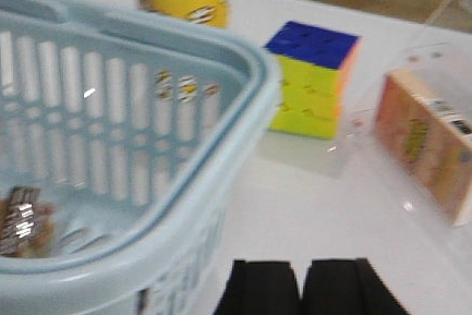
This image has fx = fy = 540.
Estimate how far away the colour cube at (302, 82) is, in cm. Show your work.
True size ~ 12.1 cm
Edge pixels: (291, 133), (316, 27)
Size in pixels = sqrt((316 - 291)**2 + (133 - 27)**2) = 109 px
Distance = focal length * true size / size in pixels = 540 * 12.1 / 109 = 59.9 cm
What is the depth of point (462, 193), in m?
0.480
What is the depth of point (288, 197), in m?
0.516
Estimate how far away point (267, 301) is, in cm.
9.7
